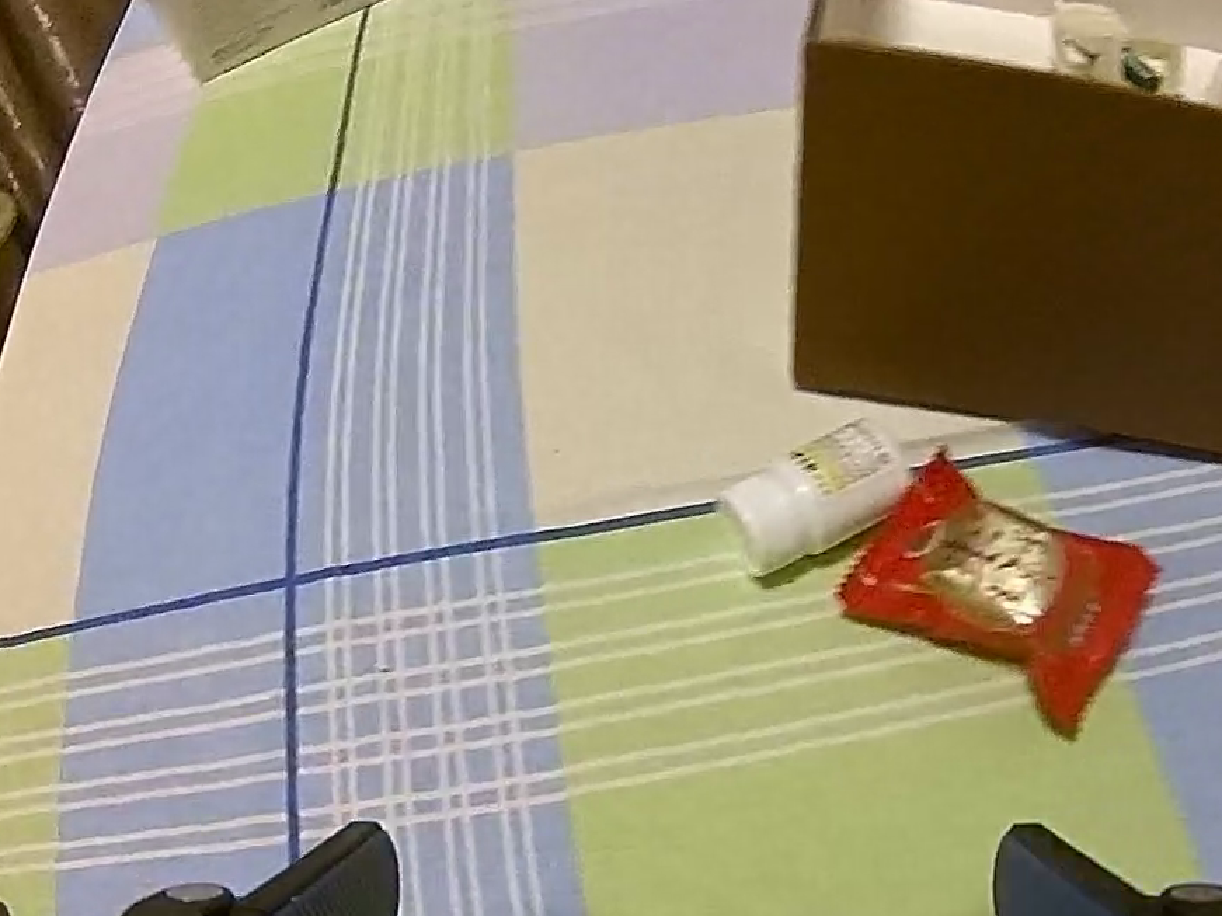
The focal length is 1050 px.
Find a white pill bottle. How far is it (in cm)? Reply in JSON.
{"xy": [845, 479], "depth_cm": 26.3}
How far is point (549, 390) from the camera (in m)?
0.31
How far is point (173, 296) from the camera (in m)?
0.34
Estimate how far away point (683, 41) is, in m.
0.40
